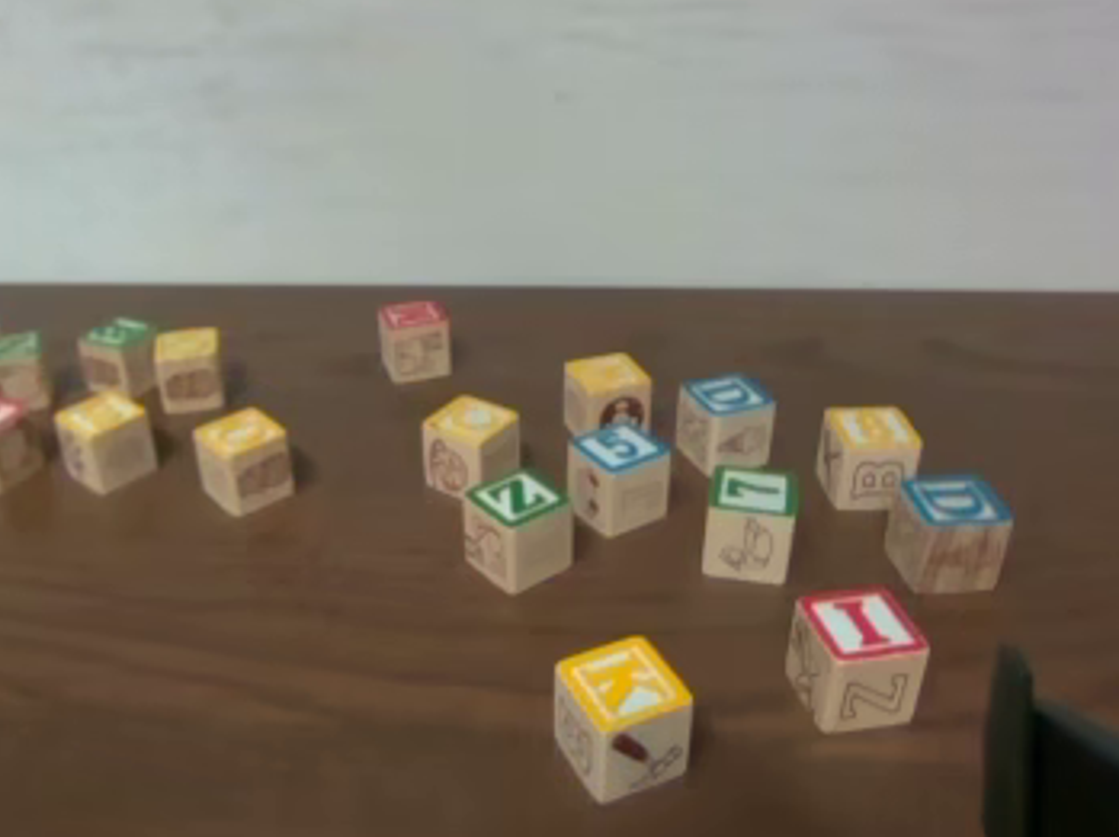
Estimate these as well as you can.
In image pixels, stepping by dx = x of the yellow block near (626, 684) minus x of the blue-lettered block near (953, 521) moves you which way, left or right? Left.
Suppose the yellow block near (626, 684) and the blue-lettered block near (953, 521) switched positions. On which side of the yellow block near (626, 684) would the blue-lettered block near (953, 521) then be, left or right? Left.
